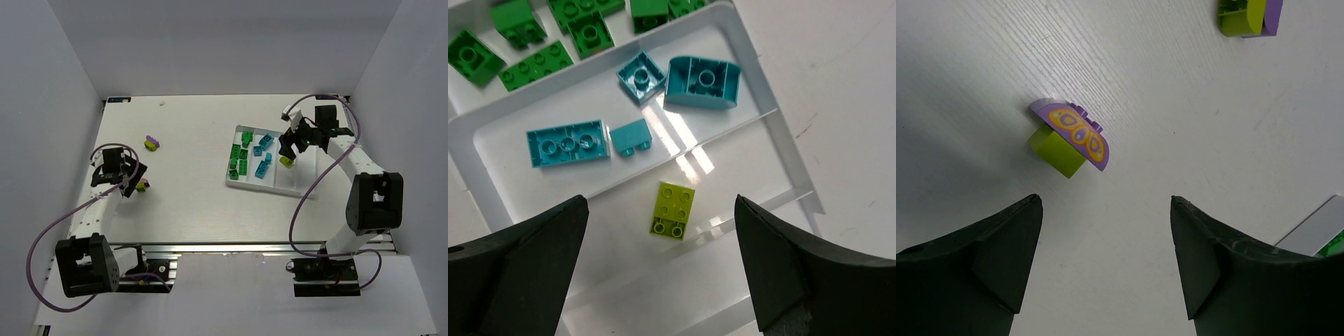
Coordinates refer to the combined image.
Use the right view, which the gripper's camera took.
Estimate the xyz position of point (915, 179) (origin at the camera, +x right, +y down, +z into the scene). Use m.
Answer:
(-0.132, 0.005, 0.181)

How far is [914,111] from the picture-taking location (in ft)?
0.55

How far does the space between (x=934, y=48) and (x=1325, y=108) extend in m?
0.41

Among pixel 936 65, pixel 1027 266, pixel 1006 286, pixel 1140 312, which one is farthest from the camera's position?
pixel 1140 312

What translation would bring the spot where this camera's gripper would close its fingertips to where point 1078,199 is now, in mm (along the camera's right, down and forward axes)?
(-26, 8, 88)

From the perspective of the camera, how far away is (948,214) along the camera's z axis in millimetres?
197

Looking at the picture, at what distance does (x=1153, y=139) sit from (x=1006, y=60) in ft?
0.44

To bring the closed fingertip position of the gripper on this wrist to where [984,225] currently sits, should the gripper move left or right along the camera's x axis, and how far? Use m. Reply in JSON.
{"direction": "left", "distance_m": 0.041}

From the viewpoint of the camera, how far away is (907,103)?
0.542 feet

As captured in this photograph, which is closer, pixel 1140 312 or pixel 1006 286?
pixel 1006 286

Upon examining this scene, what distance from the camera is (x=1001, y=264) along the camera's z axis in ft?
0.32

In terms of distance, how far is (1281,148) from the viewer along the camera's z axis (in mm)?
331

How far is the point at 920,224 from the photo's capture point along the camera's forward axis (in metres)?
0.19

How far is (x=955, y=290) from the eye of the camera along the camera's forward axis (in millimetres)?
70

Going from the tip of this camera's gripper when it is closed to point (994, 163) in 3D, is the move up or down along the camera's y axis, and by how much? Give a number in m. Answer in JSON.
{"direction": "up", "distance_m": 0.022}

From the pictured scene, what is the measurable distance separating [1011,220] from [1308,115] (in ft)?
1.20

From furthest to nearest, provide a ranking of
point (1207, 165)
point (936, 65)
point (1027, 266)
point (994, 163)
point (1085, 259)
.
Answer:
point (1207, 165)
point (1085, 259)
point (994, 163)
point (936, 65)
point (1027, 266)

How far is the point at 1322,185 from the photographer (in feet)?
1.31

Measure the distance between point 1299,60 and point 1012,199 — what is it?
0.32 metres

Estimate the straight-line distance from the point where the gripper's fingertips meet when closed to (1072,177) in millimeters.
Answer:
85

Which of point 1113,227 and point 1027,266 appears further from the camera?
point 1113,227

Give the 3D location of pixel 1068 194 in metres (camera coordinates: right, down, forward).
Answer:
(-0.039, 0.020, 0.232)

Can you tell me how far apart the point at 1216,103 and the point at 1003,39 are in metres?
0.19

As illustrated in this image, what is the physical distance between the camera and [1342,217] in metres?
0.39

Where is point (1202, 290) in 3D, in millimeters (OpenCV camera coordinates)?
(30, 40, 92)

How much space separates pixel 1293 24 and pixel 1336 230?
0.949 ft

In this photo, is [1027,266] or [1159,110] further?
[1159,110]
